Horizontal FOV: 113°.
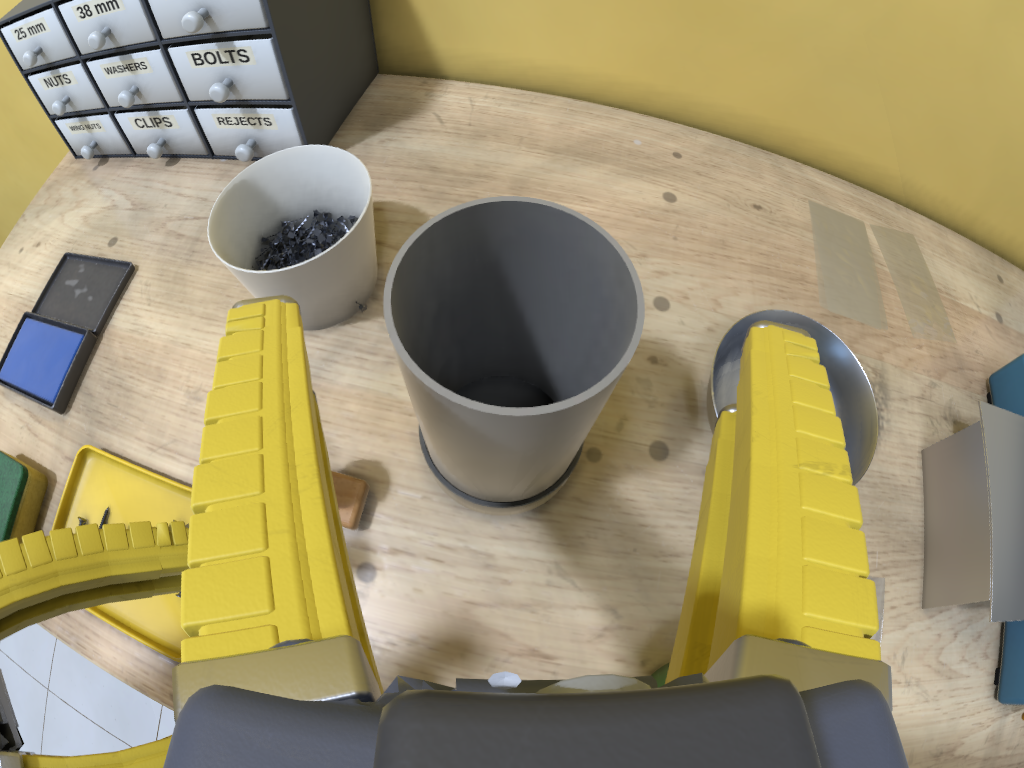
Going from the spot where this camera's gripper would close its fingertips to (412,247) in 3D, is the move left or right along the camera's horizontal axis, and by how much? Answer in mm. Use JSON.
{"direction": "left", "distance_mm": 39}

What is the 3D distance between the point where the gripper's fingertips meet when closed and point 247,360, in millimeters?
75

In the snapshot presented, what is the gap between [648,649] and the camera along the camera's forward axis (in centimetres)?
27.4

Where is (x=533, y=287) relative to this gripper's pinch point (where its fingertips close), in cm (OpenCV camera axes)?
(0.6, -4.1, 9.3)

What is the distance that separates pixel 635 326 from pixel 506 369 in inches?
6.41

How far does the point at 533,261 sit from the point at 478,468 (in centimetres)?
9.2

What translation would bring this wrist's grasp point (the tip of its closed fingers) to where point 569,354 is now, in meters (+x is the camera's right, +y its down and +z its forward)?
(0.026, -0.011, 0.123)

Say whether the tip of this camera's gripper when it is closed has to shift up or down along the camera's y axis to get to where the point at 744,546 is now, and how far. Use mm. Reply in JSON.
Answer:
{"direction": "down", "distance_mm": 30}

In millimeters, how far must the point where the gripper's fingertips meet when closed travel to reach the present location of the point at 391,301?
55

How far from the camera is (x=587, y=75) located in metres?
0.444

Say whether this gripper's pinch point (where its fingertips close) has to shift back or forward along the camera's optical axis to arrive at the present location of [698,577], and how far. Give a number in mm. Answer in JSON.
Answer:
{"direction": "back", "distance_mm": 44}

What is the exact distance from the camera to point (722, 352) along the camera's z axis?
0.321 m

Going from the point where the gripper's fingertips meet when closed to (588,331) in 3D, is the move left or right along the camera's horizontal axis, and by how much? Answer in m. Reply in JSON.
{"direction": "right", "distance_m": 0.032}

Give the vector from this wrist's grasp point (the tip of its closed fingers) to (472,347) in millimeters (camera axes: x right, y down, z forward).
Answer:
(-26, -16, 143)

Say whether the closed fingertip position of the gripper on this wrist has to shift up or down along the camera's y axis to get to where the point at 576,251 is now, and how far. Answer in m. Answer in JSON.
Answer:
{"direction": "up", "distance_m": 0.049}

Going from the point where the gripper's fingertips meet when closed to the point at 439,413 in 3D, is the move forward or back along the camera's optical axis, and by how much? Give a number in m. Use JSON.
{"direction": "forward", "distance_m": 0.027}

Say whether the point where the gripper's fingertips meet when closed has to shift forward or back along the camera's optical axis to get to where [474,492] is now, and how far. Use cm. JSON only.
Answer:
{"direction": "forward", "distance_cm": 12.1}

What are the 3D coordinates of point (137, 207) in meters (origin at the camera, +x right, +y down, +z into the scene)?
(-0.366, -0.172, 0.395)

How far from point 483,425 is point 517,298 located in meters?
0.103

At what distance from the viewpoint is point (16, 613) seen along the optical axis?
0.123 meters
